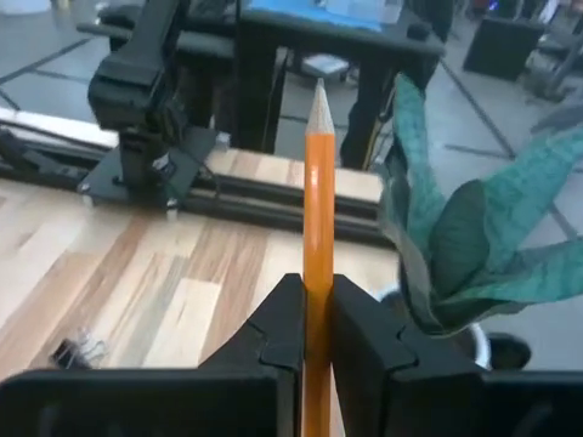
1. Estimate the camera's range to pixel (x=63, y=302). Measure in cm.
About 36.2 centimeters.
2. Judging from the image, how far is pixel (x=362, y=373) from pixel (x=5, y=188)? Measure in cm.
About 55.1 centimeters.
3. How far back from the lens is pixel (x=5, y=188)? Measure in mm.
About 474 millimeters.
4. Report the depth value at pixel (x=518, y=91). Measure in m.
About 4.101 meters.
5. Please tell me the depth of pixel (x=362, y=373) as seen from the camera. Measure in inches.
About 2.8 inches.
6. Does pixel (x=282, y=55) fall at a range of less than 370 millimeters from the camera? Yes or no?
No.
